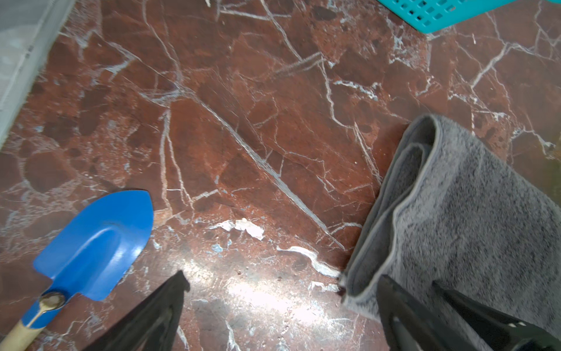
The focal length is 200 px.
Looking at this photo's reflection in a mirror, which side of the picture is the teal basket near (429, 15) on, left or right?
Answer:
left
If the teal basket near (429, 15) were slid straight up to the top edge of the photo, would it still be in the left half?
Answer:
no
